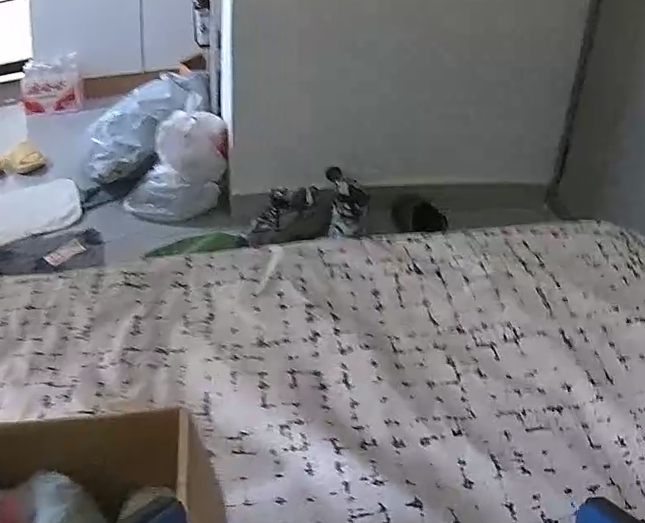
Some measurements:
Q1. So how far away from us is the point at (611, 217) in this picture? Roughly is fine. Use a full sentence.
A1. The estimated depth of the point at (611, 217) from the camera is 151 cm.

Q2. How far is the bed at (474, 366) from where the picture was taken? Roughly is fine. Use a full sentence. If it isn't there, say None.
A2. The distance from the camera to the bed at (474, 366) is 49 cm.

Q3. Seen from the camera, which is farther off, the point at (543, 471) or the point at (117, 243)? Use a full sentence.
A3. Comparing the point at (117, 243) and the point at (543, 471), the more distant object is the point at (117, 243).

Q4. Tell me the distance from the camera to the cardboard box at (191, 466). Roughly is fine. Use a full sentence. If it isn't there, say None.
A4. The cardboard box at (191, 466) sits 27 cm from the camera.

